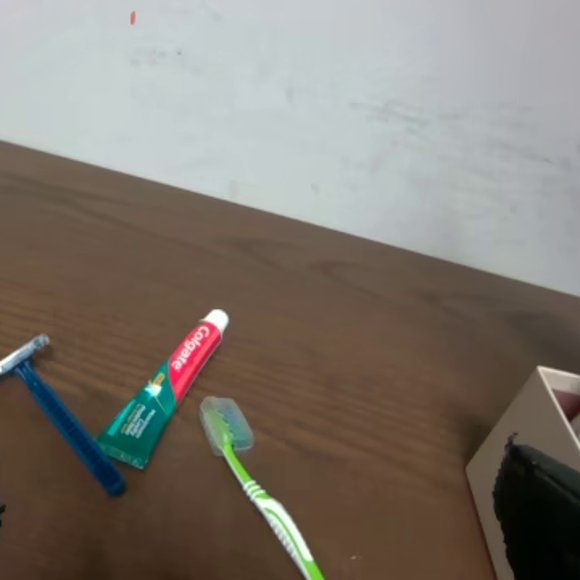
Does the end effector need a leftward or rightward shift to align with the toothpaste tube @ <128, 440>? Left.
Does the end effector need a leftward or rightward shift to align with the blue razor @ <16, 363>? Left.
Fingertips to the green toothbrush @ <227, 432>, what's the distance? 0.220 m.
